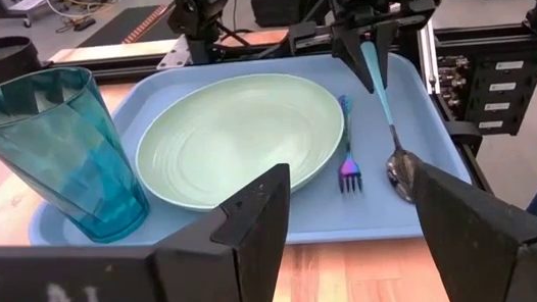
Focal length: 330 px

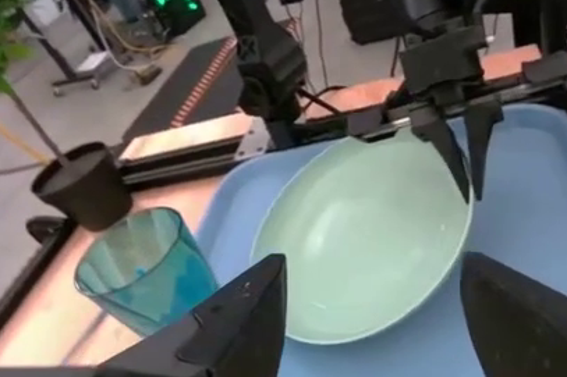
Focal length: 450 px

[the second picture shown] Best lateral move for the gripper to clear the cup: right.
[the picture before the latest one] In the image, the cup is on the left.
